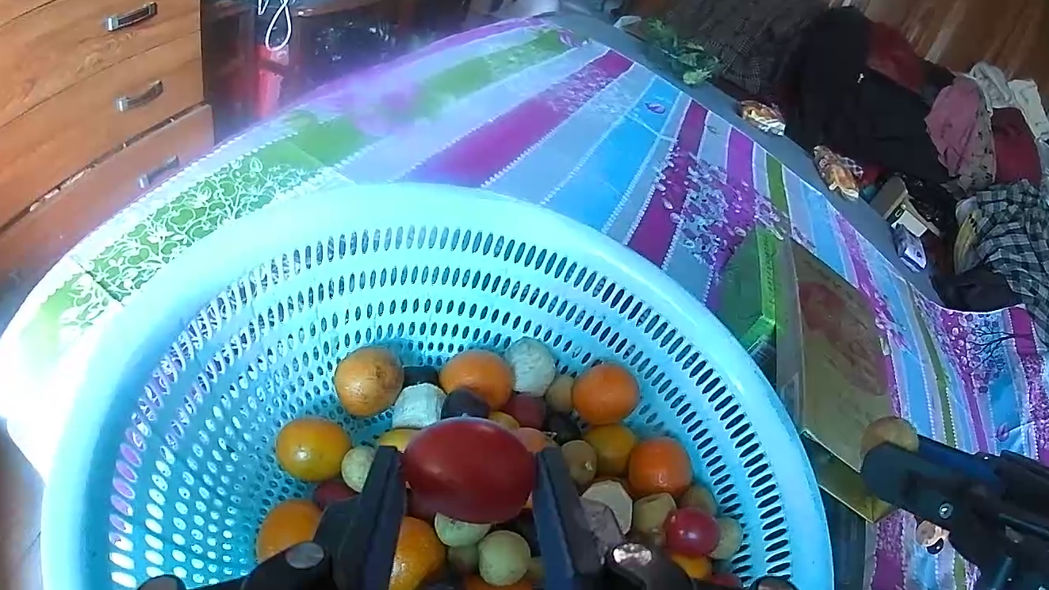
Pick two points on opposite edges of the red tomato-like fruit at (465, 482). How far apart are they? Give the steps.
True span ~ 2.4 cm
Edge pixels: (458, 518), (478, 418)
Span in pixels = sqrt((478 - 458)**2 + (518 - 418)**2) = 102 px
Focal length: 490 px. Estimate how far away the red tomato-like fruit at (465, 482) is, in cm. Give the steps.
Depth = focal length * true span / span in pixels = 490 * 2.4 / 102 = 11.5 cm
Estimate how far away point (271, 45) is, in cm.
93.8
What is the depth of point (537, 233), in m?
0.275
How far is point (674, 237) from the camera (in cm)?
49.9
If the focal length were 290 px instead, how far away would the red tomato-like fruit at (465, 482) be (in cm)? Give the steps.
Depth = focal length * true span / span in pixels = 290 * 2.4 / 102 = 6.8 cm
